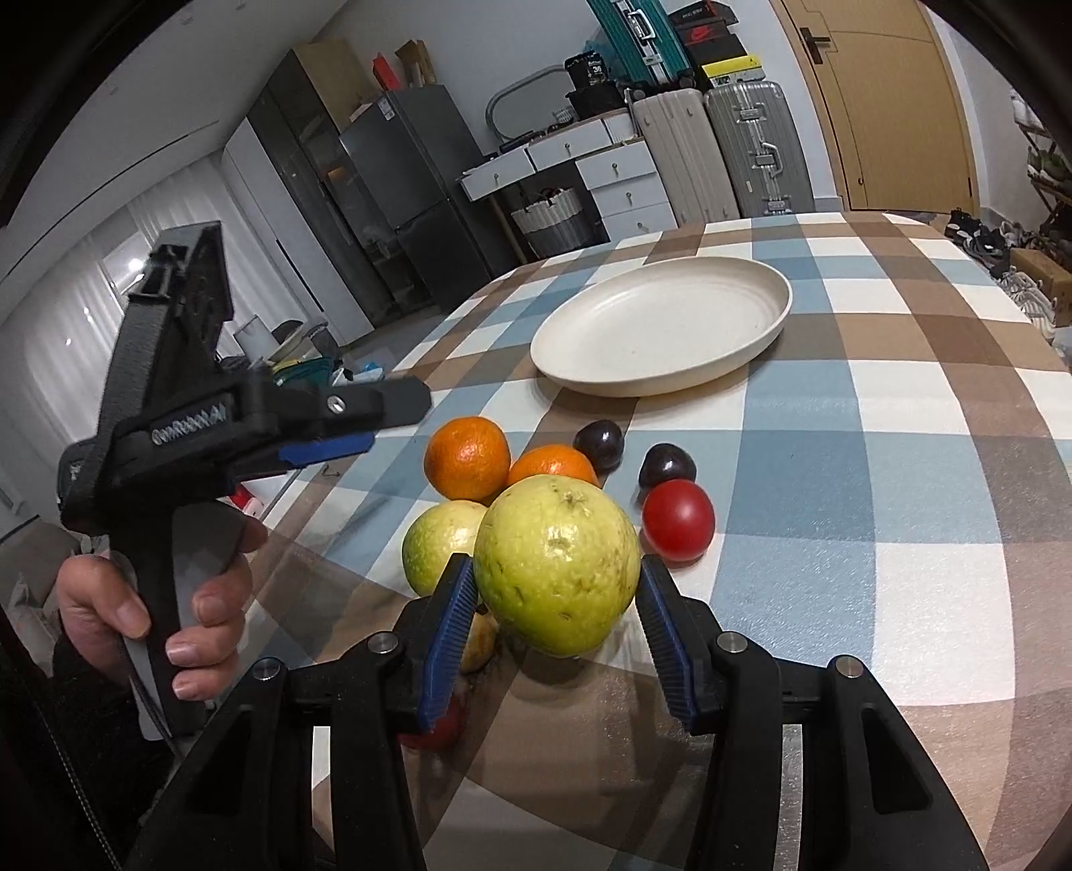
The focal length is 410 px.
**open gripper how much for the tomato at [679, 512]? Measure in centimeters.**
2.8 cm.

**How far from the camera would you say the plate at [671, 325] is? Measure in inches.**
11.5 in.

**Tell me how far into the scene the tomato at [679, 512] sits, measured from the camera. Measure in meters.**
0.147 m.

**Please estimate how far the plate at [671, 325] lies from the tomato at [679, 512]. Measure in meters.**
0.195 m.

